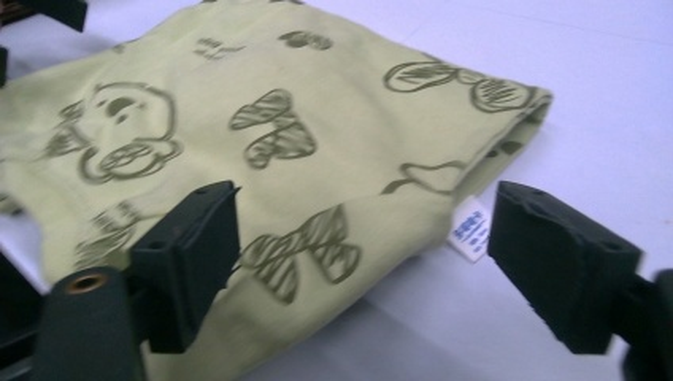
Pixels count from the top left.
Prompt: Which of the spot at pixel (156, 302) and the spot at pixel (334, 48) is at the front, depth-wise?
(1) the spot at pixel (334, 48)
(2) the spot at pixel (156, 302)
Response: 2

Prompt: Please report the distance between the lens and the spot at pixel (580, 110).
(1) 82.9 cm
(2) 20.4 cm
(3) 10.1 cm
(4) 41.1 cm
Response: 2

Prompt: The spot at pixel (489, 61) — depth?
(1) 13.4 cm
(2) 24.3 cm
Response: 2

Prompt: If I'm looking through this camera, how far away is the spot at pixel (334, 115)?
(1) 17.1 cm
(2) 10.0 cm
(3) 5.8 cm
Response: 1

Prompt: Tell me which of the spot at pixel (603, 246) and the spot at pixel (257, 140) is more distant from the lens.
(1) the spot at pixel (603, 246)
(2) the spot at pixel (257, 140)
Response: 2

